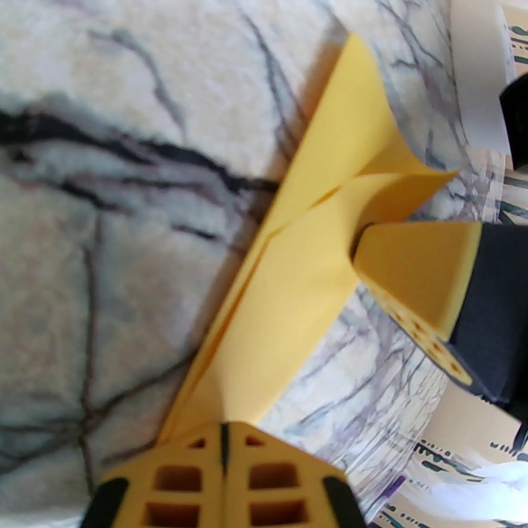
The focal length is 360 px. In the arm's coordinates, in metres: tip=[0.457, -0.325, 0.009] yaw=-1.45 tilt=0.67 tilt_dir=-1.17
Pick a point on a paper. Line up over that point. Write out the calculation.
Paper: pixel (352, 174)
Where the gripper would land: (204, 424)
Offset right in the picture ≈ 0.047 m
Offset up in the picture ≈ 0.068 m
Picture right, in the arm's axes = (cos(yaw), sin(yaw)) = (cos(-1.45), sin(-1.45)) = (0.121, -0.993)
Picture up, in the arm's axes = (-sin(yaw), cos(yaw)) = (0.993, 0.121)
Move = offset right × picture right + offset up × picture up = 0.047 × (0.121, -0.993) + 0.068 × (0.993, 0.121) = (0.073, -0.038) m
Goal = tip + move = (0.457, -0.325) + (0.073, -0.038) = (0.530, -0.363) m
Distance to move = √(0.073² + (-0.038)²) = 0.082 m
Lined up before the move (within 0.02 m)? 0.082 ≥ 0.02, so no
